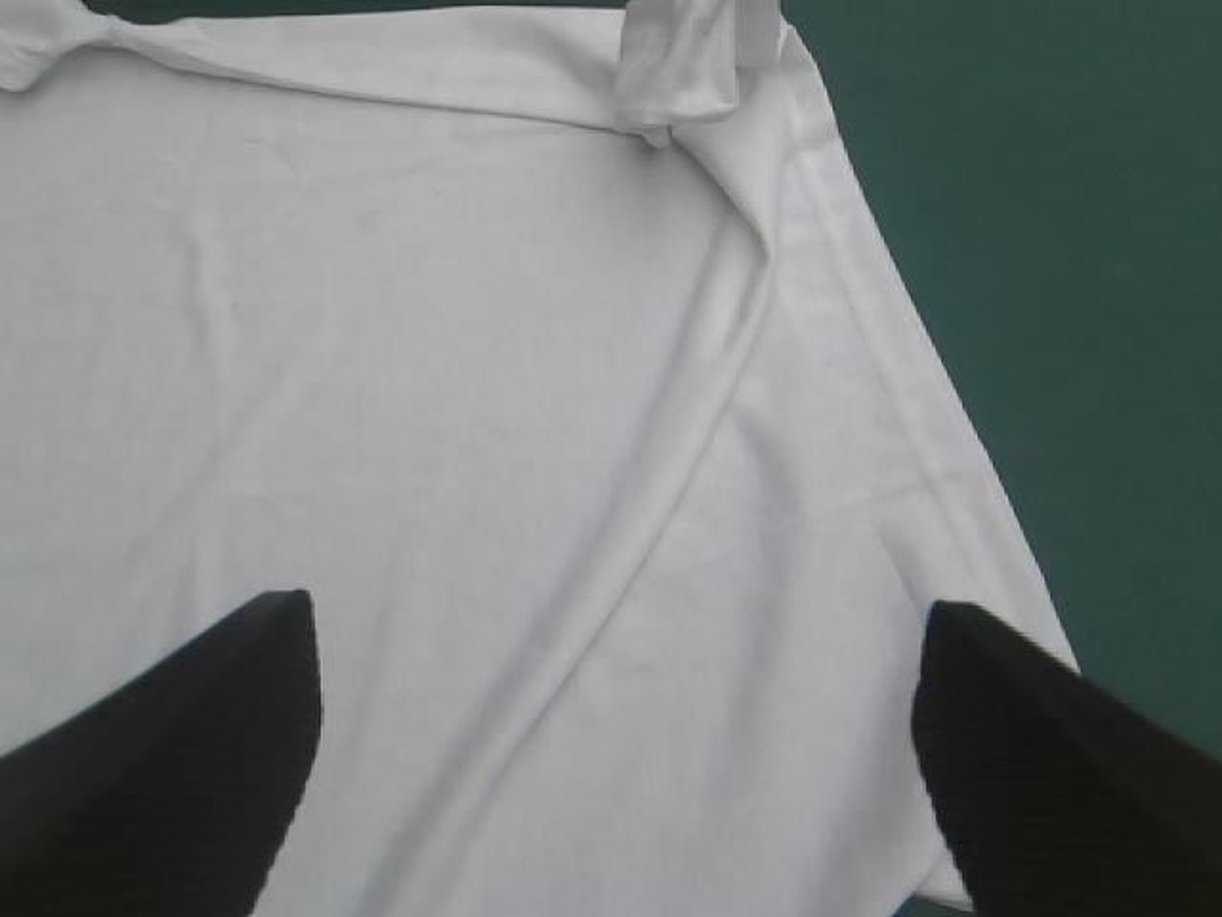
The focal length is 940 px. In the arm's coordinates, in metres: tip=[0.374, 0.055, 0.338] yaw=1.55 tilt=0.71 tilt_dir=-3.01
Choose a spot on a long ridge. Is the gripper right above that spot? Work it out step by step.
Long ridge: at (669, 461)
Where the gripper would land: (687, 721)
Error right in the picture: about -0.007 m
Error up in the picture: about 0.103 m
Picture right, in the arm's axes = (cos(yaw), sin(yaw)) = (cos(1.55), sin(1.55)) = (0.021, 1.000)
Picture up, in the arm's axes = (-sin(yaw), cos(yaw)) = (-1.000, 0.021)
Move = error right * picture right + error up * picture up = -0.007 * (0.021, 1.000) + 0.103 * (-1.000, 0.021) = (-0.103, -0.005) m
Target = tip + move = (0.374, 0.055) + (-0.103, -0.005) = (0.271, 0.050) m
Length of the move = sqrt((-0.103)^2 + (-0.005)^2) = 0.103 m
Lined up (within 0.02 m)? 0.103 >= 0.02, so no
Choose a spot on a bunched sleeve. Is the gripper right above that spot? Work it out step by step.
Bunched sleeve: at (688, 58)
Where the gripper would land: (687, 721)
Error right in the picture: about 0.004 m
Error up in the picture: about 0.250 m
Picture right, in the arm's axes = (cos(yaw), sin(yaw)) = (cos(1.55), sin(1.55)) = (0.021, 1.000)
Picture up, in the arm's axes = (-sin(yaw), cos(yaw)) = (-1.000, 0.021)
Move = error right * picture right + error up * picture up = 0.004 * (0.021, 1.000) + 0.250 * (-1.000, 0.021) = (-0.250, 0.009) m
Target = tip + move = (0.374, 0.055) + (-0.250, 0.009) = (0.124, 0.064) m
Length of the move = sqrt((-0.250)^2 + 0.009^2) = 0.250 m
Lined up (within 0.02 m)? 0.250 >= 0.02, so no
